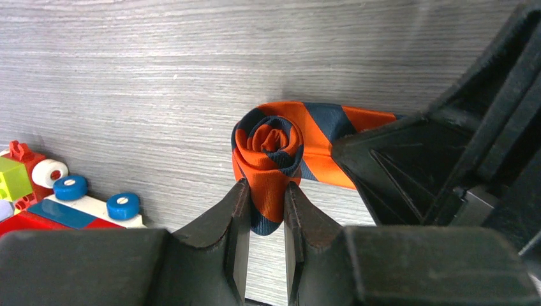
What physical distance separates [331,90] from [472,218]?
0.110 metres

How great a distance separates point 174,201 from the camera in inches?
9.93

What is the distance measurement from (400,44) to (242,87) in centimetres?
9.9

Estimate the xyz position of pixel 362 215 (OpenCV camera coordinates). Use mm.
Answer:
(67, 44, 199)

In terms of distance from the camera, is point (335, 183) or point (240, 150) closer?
point (240, 150)

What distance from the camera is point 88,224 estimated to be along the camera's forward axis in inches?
9.57

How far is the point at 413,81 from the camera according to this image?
0.155 metres

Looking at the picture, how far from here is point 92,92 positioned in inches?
9.05

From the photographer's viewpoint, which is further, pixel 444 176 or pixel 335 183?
pixel 335 183

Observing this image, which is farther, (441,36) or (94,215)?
(94,215)

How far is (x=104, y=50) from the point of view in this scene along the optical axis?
21.0 centimetres

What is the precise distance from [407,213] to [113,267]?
0.122 meters

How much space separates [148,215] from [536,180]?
0.281 m

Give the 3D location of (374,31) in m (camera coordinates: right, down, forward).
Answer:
(0.058, -0.068, 0.151)

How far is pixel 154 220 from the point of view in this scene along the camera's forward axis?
27.2 centimetres

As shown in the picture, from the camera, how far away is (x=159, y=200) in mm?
259

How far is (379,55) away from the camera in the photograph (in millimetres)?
155
